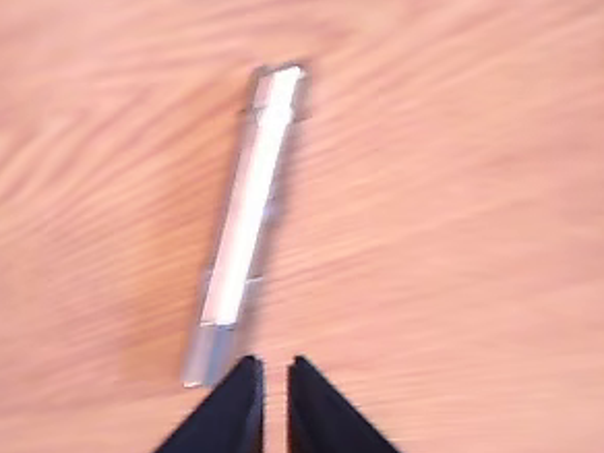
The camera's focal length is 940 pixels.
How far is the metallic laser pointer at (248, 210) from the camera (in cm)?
31.8
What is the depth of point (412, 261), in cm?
29.4
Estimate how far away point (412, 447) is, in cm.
28.4
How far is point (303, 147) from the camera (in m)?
0.321
